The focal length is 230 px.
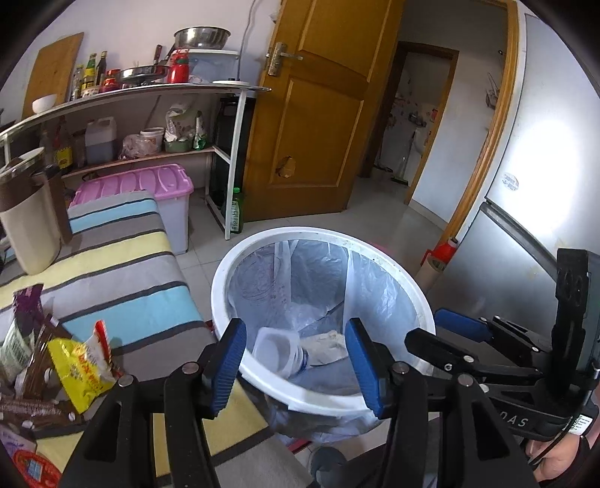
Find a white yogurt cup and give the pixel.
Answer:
(276, 351)

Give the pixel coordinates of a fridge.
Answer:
[525,225]

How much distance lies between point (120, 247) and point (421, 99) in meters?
3.862

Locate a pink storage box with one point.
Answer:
(150, 188)

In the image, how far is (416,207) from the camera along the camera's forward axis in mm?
2264

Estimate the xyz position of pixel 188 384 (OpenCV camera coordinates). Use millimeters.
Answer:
(-37, 41, 64)

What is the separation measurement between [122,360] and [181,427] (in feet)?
0.437

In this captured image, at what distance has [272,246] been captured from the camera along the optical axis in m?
0.298

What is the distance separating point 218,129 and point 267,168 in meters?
0.343

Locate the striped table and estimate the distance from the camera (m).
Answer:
(124, 285), 0.179 m

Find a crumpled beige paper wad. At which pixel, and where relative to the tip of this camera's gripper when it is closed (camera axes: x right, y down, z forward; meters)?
(324, 345), offset (0.038, 0.079, 0.169)

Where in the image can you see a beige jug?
(28, 222)

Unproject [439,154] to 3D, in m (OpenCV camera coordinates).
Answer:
(1.450, -1.100, 1.832)

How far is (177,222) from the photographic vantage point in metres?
0.827

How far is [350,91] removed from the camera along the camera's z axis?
1021mm

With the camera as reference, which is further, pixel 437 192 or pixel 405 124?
pixel 405 124

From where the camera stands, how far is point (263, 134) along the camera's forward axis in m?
0.983

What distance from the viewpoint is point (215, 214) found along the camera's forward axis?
1.216 m

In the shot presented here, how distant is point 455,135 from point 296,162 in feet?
5.764

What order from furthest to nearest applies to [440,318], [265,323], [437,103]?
[437,103], [265,323], [440,318]

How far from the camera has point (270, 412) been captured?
0.157 meters

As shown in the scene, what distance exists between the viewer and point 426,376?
0.073m
